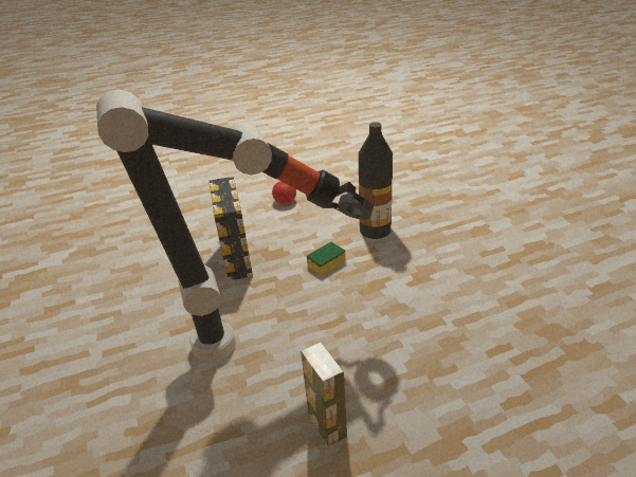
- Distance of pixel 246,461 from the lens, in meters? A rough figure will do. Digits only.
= 0.96
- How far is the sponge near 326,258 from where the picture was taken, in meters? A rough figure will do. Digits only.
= 1.36
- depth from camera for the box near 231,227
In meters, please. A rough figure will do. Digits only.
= 1.29
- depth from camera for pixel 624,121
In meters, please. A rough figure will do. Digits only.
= 1.99
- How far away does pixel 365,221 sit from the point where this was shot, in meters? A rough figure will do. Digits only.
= 1.46
